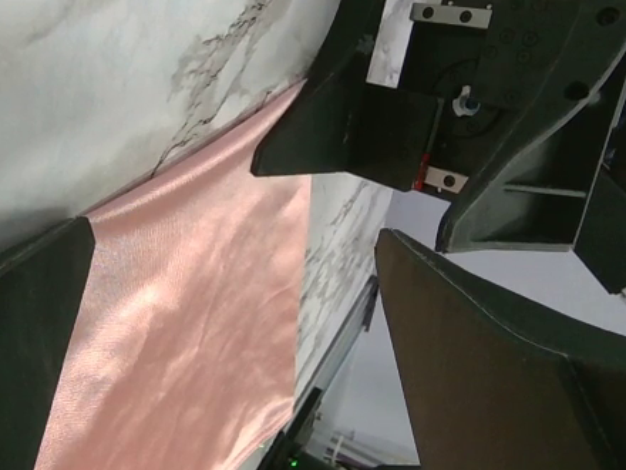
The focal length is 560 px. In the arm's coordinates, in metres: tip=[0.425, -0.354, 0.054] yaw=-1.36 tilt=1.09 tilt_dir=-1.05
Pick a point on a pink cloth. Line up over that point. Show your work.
Pink cloth: at (179, 368)
Going straight down, the gripper lands at: (110, 202)
Gap right in the image ≈ 0.026 m
Gap up in the image ≈ -0.110 m
Image right, in the arm's axes = (cos(yaw), sin(yaw)) = (cos(-1.36), sin(-1.36)) = (0.209, -0.978)
Image up, in the arm's axes = (-sin(yaw), cos(yaw)) = (0.978, 0.209)
Move = gap right × image right + gap up × image up = 0.026 × (0.209, -0.978) + (-0.110) × (0.978, 0.209) = (-0.102, -0.048) m
Goal = tip + move = (0.425, -0.354) + (-0.102, -0.048) = (0.323, -0.402) m
Length of the move = √((-0.102)² + (-0.048)²) = 0.113 m
Already lined up (within 0.02 m)? 0.113 ≥ 0.02, so no
